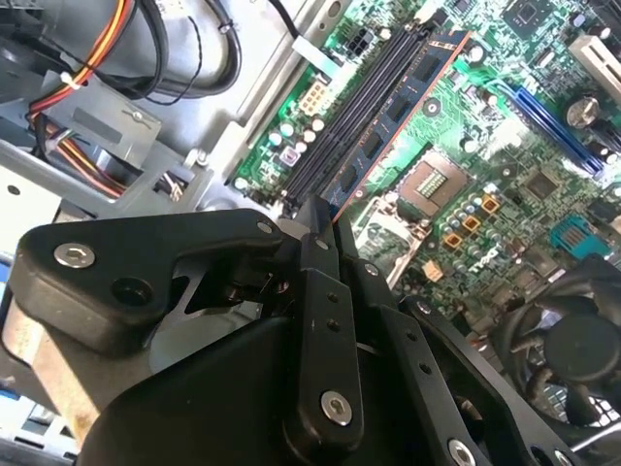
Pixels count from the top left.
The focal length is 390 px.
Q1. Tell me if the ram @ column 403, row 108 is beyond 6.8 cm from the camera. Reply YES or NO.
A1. YES

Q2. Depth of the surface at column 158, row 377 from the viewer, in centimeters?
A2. 6.2 cm

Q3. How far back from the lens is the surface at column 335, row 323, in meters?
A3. 0.084 m

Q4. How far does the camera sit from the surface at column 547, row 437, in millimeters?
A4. 83 mm

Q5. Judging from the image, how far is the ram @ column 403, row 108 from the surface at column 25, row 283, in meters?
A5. 0.126 m

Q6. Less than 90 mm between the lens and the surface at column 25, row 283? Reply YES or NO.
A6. YES

